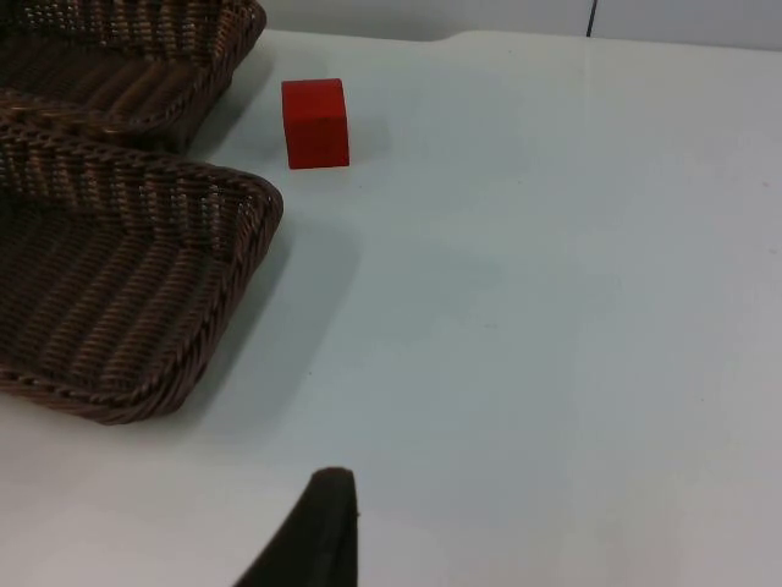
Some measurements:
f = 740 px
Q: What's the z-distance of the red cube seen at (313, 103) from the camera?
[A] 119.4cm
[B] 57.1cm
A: [B]
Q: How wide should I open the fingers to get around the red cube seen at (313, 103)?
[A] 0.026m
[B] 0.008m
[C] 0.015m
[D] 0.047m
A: [D]
